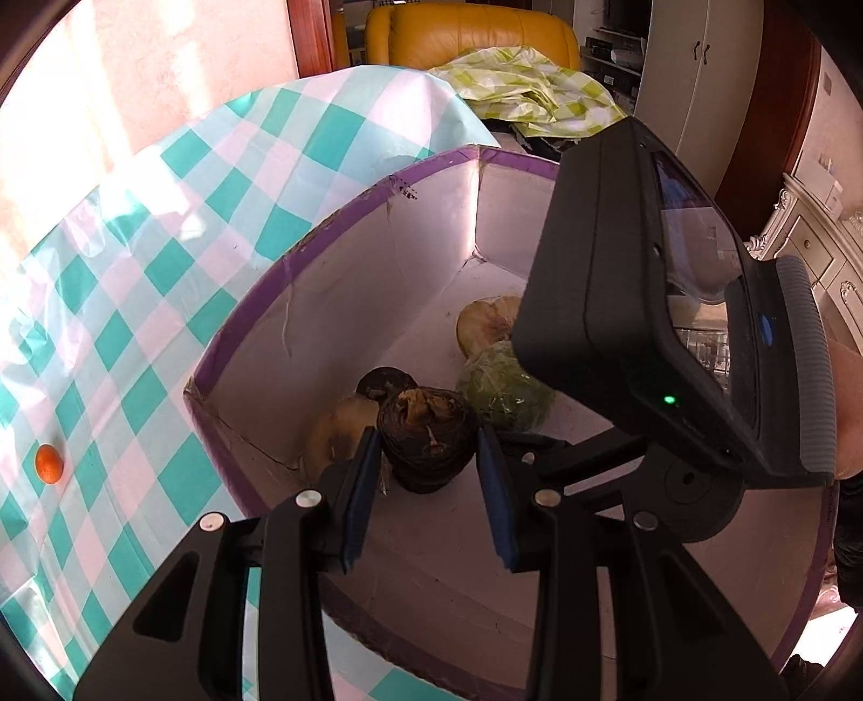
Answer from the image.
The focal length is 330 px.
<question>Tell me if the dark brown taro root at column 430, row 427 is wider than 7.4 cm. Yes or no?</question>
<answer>No.</answer>
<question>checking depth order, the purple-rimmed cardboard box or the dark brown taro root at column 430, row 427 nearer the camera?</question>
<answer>dark brown taro root</answer>
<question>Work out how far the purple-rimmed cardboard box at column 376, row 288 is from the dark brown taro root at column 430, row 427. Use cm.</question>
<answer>12.1</answer>
